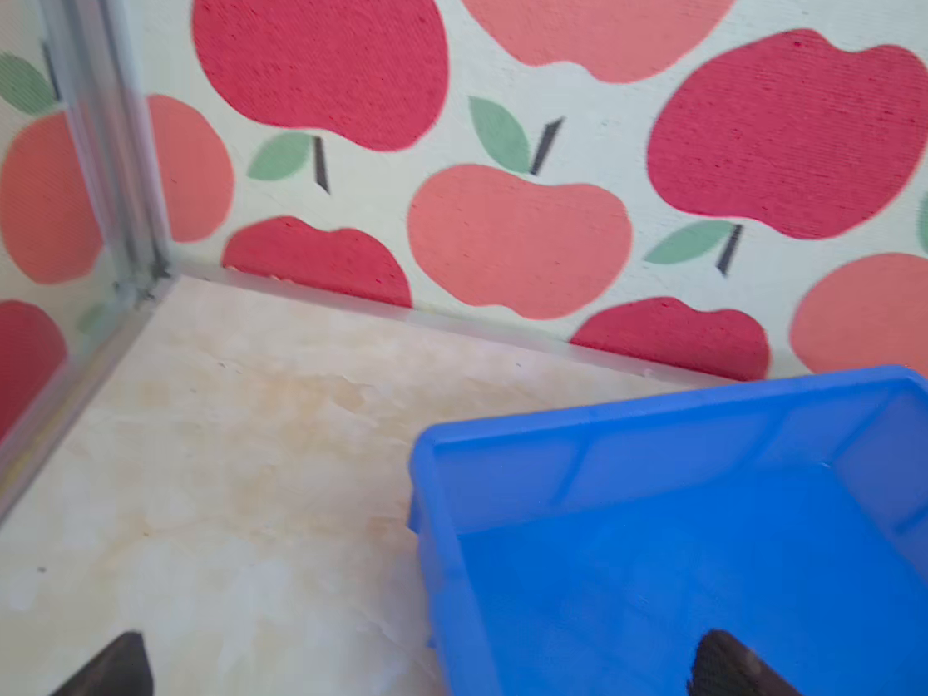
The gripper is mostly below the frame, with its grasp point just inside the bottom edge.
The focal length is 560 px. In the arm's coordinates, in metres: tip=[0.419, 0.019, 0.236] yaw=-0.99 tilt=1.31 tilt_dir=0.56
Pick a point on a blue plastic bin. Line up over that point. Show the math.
Blue plastic bin: pixel (815, 515)
Spot straight below the gripper: below the image
Gap right in the image ~ 0.304 m
Gap up in the image ~ 0.179 m
Image right, in the arm's axes = (cos(yaw), sin(yaw)) = (cos(-0.99), sin(-0.99)) = (0.549, -0.836)
Image up, in the arm's axes = (-sin(yaw), cos(yaw)) = (0.836, 0.549)
Move = gap right * image right + gap up * image up = 0.304 * (0.549, -0.836) + 0.179 * (0.836, 0.549) = (0.317, -0.156) m
New position = tip + move = (0.419, 0.019) + (0.317, -0.156) = (0.736, -0.137) m
Length of the move = sqrt(0.317**2 + (-0.156)**2) = 0.353 m
Lined up before moving (within 0.02 m)? 0.353 >= 0.02, so no
